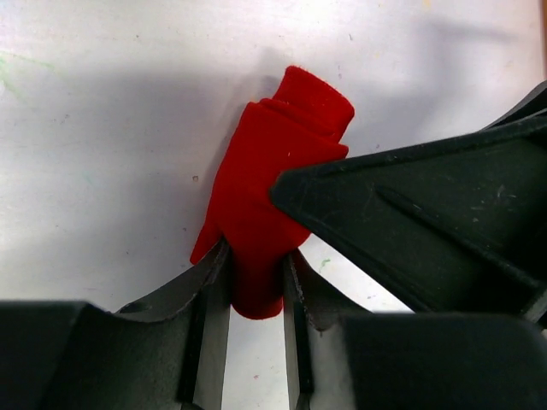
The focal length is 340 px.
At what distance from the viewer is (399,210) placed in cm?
10.0

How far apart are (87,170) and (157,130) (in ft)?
0.10

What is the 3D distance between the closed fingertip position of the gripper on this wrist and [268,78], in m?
0.08

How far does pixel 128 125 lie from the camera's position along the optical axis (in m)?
0.12

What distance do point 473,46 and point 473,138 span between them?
0.697 ft

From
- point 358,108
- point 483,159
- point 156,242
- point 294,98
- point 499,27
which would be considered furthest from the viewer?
point 499,27

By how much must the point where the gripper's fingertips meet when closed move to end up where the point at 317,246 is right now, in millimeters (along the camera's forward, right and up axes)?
(51, 33, -6)

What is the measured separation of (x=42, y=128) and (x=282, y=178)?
0.08 m

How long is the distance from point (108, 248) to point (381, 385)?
125 millimetres

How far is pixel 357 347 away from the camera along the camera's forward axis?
34 millimetres

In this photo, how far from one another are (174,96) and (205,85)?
0.046ft

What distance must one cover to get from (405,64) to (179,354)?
0.21 metres

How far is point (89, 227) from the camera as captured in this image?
0.408ft

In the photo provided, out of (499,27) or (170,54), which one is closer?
(170,54)

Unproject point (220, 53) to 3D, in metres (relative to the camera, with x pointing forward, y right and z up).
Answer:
(0.138, -0.022, 0.064)

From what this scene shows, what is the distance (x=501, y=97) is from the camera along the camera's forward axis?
11.58 inches

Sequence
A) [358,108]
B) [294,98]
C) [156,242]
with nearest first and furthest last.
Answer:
[294,98] < [156,242] < [358,108]

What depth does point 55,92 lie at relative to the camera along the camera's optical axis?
109mm

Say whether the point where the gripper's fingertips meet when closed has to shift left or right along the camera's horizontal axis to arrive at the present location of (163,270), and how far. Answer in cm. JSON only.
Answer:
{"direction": "left", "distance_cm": 4.2}

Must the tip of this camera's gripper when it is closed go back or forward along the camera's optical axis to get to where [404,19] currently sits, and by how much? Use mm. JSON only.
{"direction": "forward", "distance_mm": 49}

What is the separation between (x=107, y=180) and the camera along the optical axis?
12.4 centimetres

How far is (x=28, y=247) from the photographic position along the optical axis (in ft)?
0.38

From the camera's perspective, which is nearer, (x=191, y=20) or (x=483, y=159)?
(x=483, y=159)

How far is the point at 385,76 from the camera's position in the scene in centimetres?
20.0

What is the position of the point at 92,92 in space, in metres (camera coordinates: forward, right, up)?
(0.115, -0.062, 0.040)

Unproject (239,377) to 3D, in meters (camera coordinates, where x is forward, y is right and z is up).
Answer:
(0.189, -0.018, -0.097)

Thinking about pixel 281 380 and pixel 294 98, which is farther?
pixel 281 380
